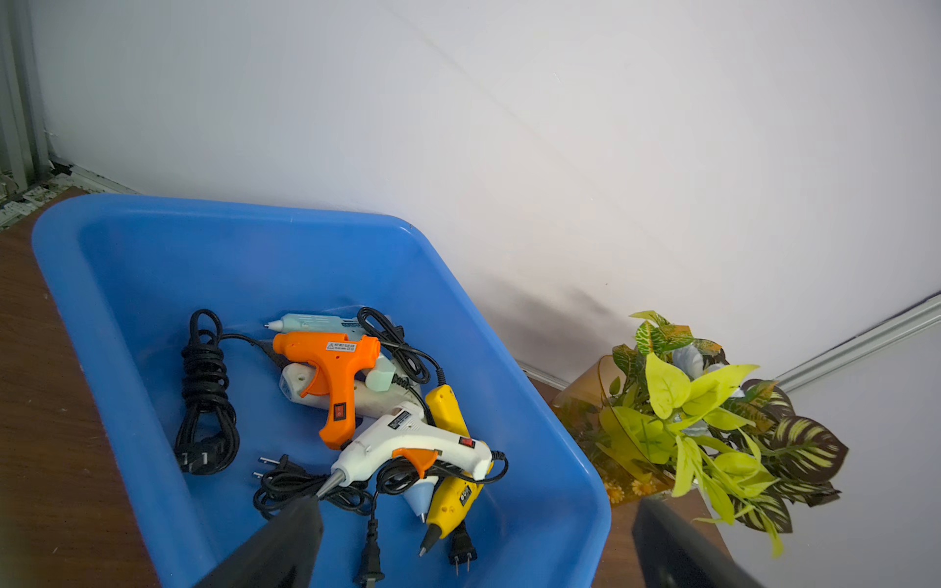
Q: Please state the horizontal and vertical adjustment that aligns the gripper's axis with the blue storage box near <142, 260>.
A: Aligning the claw with the blue storage box in the gripper's frame takes 240 mm to the left and 15 mm up.
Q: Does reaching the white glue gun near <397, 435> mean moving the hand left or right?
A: With the gripper as reference, the white glue gun near <397, 435> sits to the left.
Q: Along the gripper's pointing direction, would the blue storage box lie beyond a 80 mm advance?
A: Yes
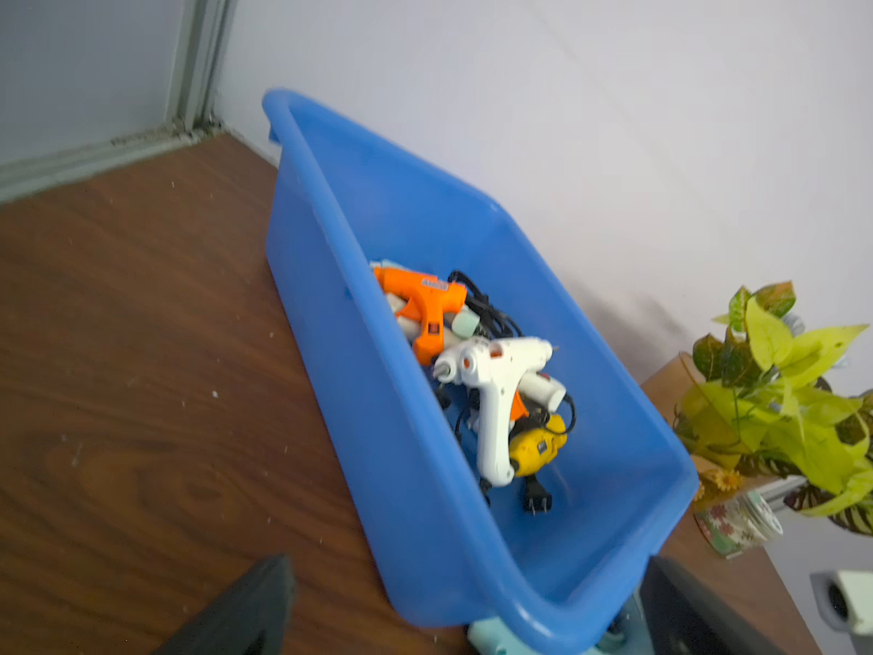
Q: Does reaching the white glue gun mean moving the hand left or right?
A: With the gripper as reference, the white glue gun sits to the right.
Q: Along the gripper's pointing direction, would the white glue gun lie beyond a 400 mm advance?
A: No
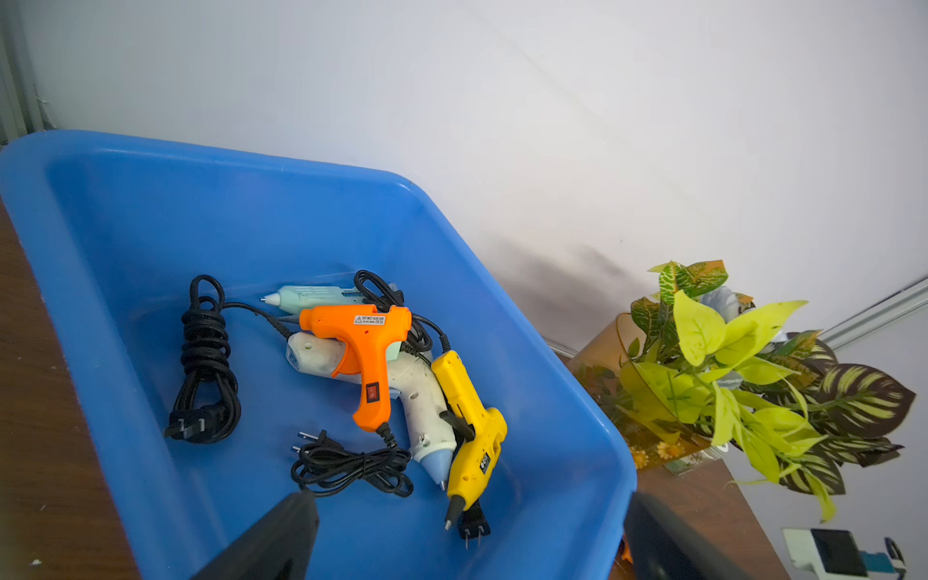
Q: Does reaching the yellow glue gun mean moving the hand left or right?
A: With the gripper as reference, the yellow glue gun sits to the right.
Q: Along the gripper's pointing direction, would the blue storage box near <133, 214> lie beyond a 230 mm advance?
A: No
